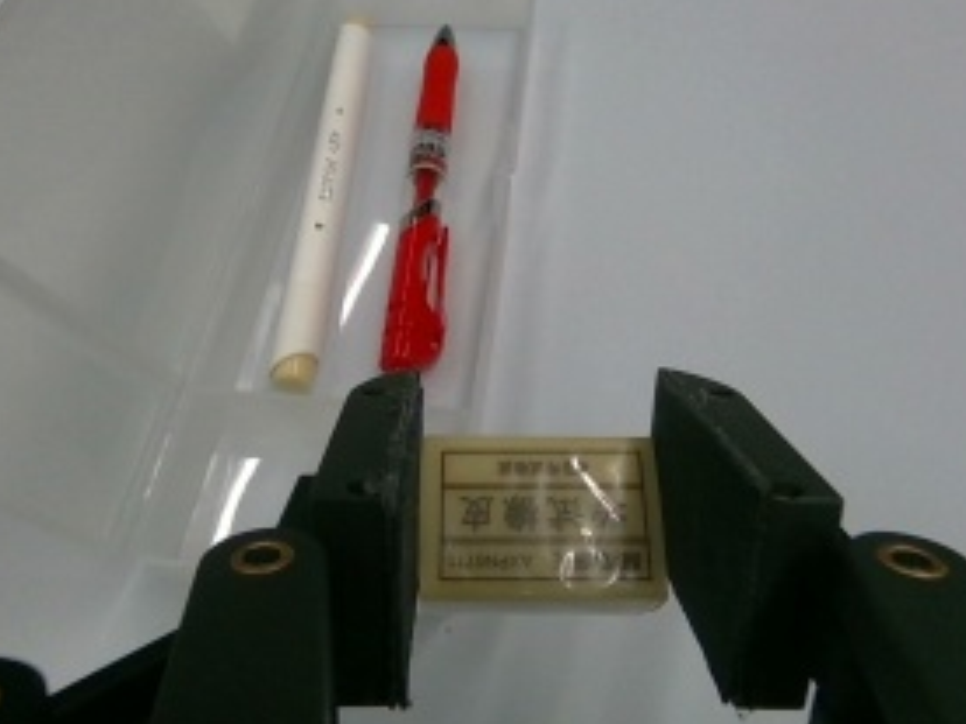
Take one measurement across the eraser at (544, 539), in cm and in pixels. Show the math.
Real span ≈ 2.2 cm
Edges: (544, 438), (544, 603)
Span in pixels = 603 - 438 = 165 px
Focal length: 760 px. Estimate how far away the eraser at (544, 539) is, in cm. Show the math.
Distance from the camera = focal length * real span / span in pixels = 760 * 2.2 / 165 = 10.1 cm
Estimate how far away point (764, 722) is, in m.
0.157
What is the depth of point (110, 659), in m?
0.172
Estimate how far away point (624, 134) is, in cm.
24.5
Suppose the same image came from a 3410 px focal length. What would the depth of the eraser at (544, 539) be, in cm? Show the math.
Distance from the camera = focal length * real span / span in pixels = 3410 * 2.2 / 165 = 45.5 cm
